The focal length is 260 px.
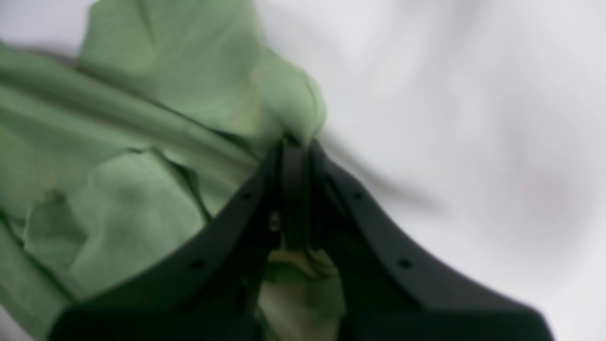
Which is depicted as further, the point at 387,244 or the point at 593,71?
the point at 593,71

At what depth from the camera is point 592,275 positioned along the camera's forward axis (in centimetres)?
12.4

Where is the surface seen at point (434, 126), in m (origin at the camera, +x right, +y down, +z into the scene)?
(0.071, -0.024, 0.141)

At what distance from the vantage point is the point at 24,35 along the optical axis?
224mm

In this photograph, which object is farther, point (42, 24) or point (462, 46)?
point (42, 24)

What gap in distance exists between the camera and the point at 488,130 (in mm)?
135

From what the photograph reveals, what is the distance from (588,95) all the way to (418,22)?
9.0 cm

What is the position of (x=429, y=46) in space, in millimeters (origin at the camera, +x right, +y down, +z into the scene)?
(68, -68, 141)

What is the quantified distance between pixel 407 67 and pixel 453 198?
0.08 meters

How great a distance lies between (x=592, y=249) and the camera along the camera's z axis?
0.12m

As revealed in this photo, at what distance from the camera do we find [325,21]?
0.15m

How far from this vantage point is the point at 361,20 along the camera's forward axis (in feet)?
0.49

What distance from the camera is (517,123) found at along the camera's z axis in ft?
0.43

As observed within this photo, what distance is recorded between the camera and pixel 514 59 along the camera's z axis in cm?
13.1

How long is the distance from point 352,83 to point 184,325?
0.14m

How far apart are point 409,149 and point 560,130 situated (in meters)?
0.07

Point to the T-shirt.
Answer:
(118,142)

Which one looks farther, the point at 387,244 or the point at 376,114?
the point at 376,114
